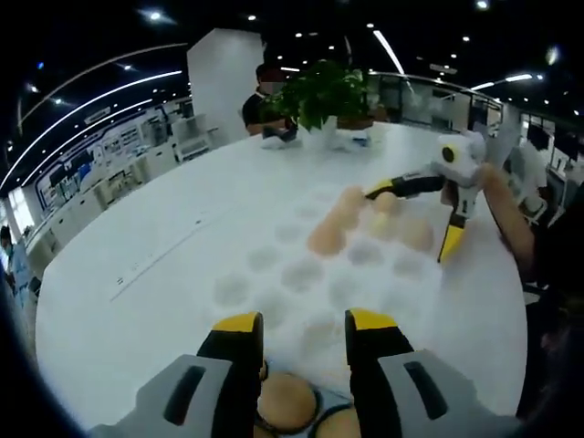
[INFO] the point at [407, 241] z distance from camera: 0.214 m
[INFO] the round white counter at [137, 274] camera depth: 0.236 m
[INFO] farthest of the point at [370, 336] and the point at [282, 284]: the point at [282, 284]
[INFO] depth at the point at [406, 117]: 4.254 m
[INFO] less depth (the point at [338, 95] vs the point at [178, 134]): the point at [338, 95]
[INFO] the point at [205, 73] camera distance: 2.348 m
